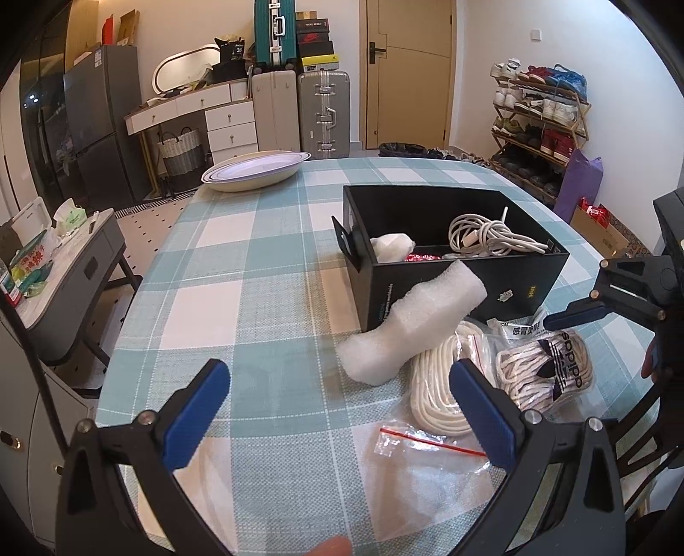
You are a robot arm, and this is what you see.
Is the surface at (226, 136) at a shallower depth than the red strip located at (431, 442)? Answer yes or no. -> no
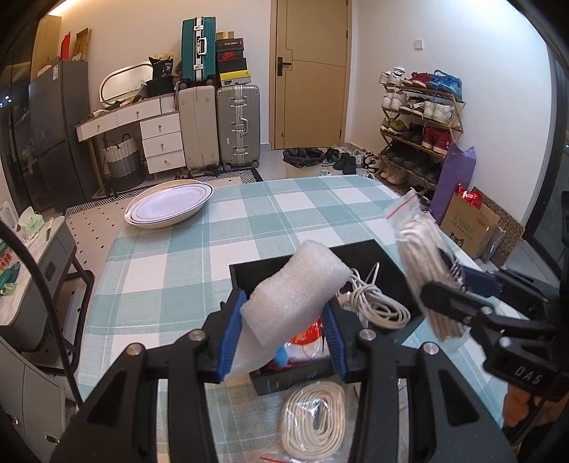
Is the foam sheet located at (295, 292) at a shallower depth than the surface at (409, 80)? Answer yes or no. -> yes
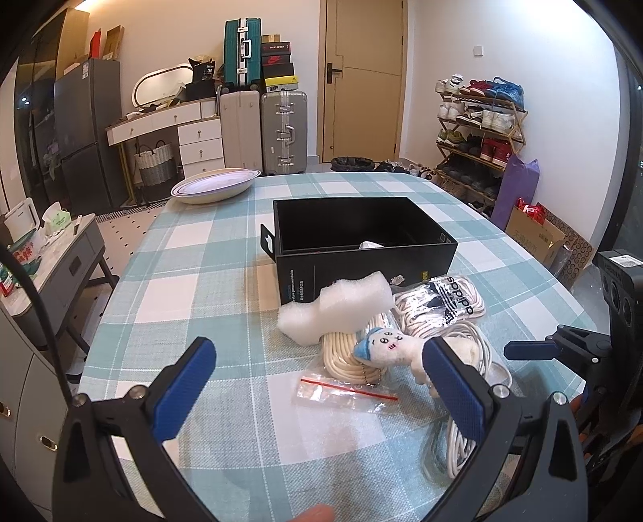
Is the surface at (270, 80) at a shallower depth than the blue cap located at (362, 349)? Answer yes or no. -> no
